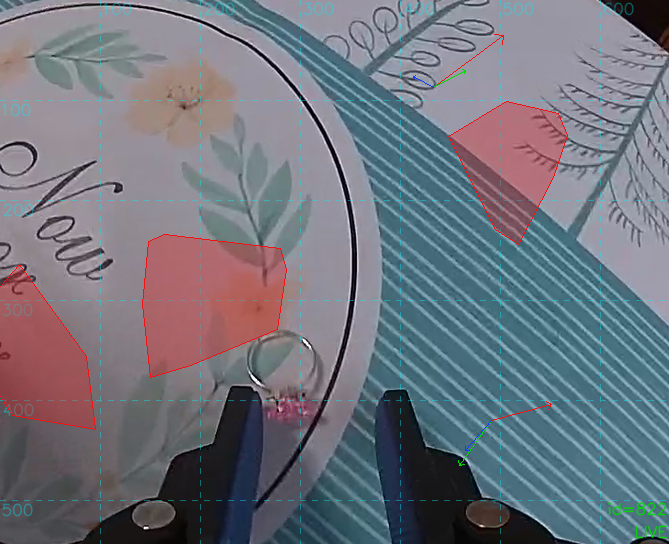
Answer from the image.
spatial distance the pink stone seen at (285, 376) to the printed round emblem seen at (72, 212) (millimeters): 74
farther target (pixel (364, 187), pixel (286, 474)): pixel (364, 187)
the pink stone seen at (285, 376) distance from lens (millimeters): 132
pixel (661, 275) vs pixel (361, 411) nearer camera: pixel (361, 411)
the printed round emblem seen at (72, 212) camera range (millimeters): 141
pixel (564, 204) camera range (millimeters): 160
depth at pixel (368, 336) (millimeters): 138
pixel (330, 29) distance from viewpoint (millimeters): 175
